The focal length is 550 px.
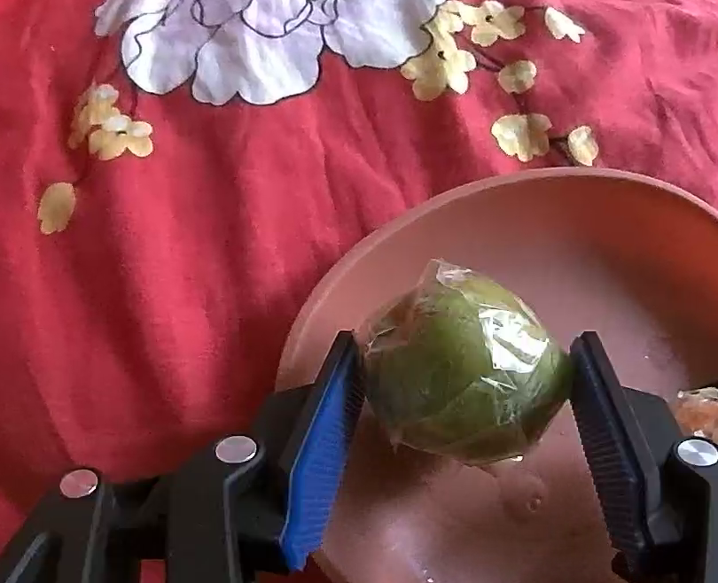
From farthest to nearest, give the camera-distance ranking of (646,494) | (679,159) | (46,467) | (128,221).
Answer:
1. (679,159)
2. (128,221)
3. (46,467)
4. (646,494)

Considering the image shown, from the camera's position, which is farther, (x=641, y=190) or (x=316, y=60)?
(x=316, y=60)

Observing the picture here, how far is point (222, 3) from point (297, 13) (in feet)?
0.10

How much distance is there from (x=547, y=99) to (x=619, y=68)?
0.130 ft

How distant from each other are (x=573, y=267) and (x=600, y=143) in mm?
53

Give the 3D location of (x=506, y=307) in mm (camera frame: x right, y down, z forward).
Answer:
(30, 4, 108)

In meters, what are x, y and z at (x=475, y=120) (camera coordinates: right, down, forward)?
(0.039, -0.058, 0.176)

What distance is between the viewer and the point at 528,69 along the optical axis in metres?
0.18

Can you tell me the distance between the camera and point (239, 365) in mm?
139

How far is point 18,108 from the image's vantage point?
0.17 metres

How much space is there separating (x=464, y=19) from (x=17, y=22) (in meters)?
0.21

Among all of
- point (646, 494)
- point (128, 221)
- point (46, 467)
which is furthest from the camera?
point (128, 221)

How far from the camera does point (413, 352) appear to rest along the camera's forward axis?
0.339 ft

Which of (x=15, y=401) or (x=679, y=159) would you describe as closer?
(x=15, y=401)

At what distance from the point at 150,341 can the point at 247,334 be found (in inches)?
1.05

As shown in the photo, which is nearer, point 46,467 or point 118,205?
point 46,467

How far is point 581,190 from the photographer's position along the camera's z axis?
6.10 inches

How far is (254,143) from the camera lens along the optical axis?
6.54 inches

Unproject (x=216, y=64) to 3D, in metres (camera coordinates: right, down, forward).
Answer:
(-0.053, -0.078, 0.179)

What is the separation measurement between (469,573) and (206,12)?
212 millimetres

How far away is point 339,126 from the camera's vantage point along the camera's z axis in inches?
6.86

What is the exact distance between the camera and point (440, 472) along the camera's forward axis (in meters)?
0.14

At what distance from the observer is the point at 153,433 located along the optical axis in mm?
128
